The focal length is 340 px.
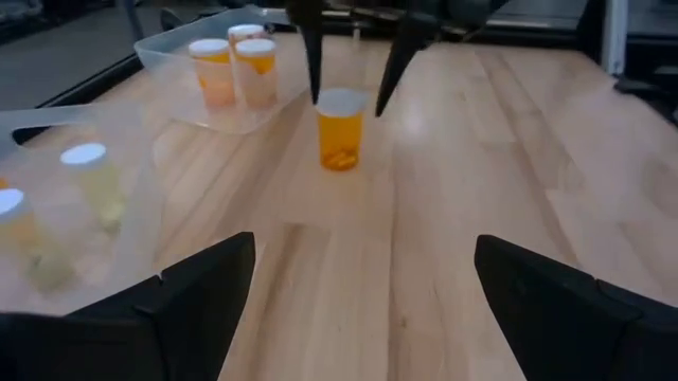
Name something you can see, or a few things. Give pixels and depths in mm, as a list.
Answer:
- white cap (341, 102): 307 mm

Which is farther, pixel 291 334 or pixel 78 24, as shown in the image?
pixel 78 24

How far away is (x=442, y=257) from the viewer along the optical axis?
0.26 m

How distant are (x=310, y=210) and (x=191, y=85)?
0.20 m

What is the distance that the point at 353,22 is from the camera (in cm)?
66.6

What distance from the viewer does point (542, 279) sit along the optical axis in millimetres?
77

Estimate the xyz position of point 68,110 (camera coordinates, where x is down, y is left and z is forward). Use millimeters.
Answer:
(-63, 207, 257)

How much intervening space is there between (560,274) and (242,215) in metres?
0.25

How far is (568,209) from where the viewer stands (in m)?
0.30

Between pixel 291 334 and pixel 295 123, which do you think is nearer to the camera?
pixel 291 334

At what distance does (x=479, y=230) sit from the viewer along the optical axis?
0.28 metres

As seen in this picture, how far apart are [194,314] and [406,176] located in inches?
11.09

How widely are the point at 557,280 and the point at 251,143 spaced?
338mm

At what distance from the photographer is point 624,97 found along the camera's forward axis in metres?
0.49

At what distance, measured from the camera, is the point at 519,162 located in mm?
356

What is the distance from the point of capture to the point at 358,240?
0.27 metres

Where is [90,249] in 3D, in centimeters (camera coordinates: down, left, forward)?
(4.1, 18.7, 25.3)

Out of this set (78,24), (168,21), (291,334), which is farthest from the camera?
(78,24)
